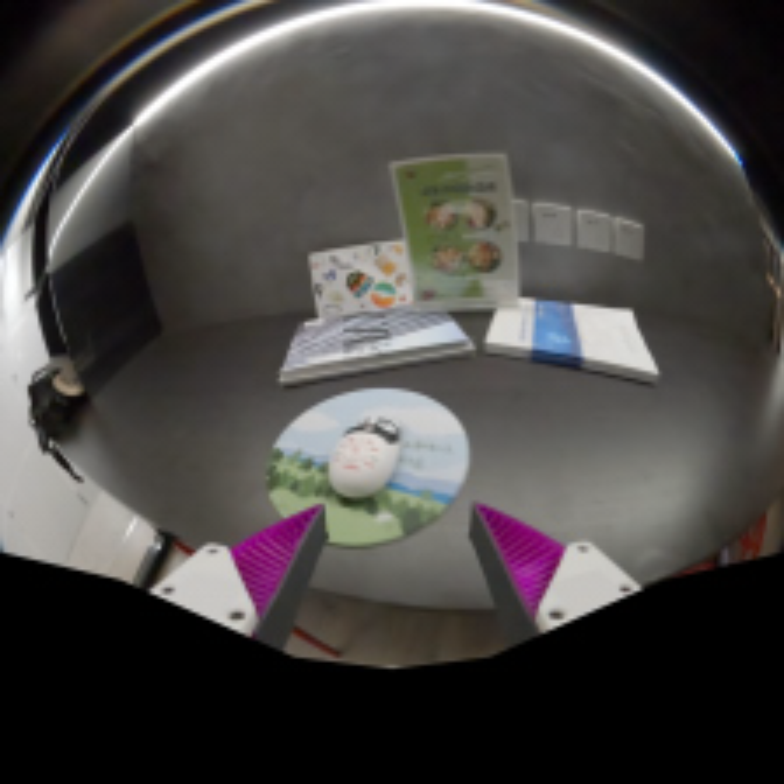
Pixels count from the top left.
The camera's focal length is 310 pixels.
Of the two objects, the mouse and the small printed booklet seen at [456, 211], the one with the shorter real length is the mouse.
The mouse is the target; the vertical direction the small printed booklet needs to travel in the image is down.
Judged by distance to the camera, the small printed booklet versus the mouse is farther.
